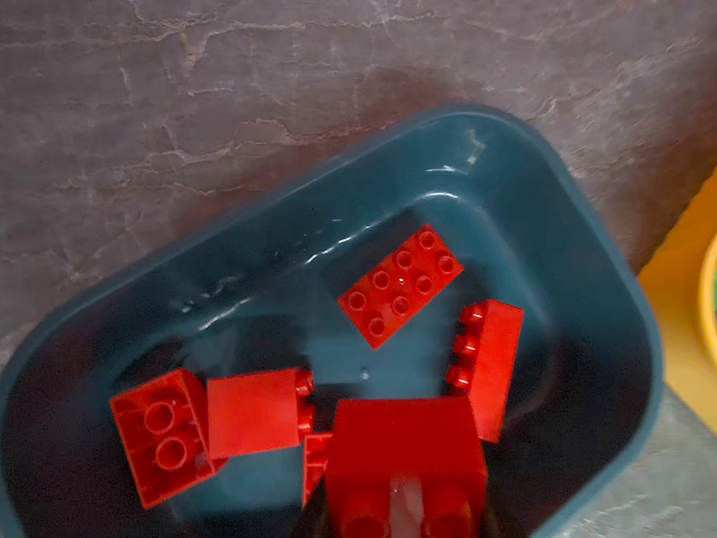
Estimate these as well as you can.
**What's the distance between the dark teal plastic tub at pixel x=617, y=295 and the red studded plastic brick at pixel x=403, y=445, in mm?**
135 mm

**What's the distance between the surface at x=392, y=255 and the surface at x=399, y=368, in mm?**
60 mm

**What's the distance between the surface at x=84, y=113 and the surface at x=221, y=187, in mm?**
85 mm

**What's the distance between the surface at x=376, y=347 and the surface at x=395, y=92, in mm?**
152 mm

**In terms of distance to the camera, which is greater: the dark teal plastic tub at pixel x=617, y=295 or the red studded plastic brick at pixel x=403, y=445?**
The dark teal plastic tub

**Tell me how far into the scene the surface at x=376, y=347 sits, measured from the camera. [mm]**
184 mm

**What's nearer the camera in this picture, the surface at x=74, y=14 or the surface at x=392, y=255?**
The surface at x=392, y=255

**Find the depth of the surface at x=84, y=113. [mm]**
228 mm

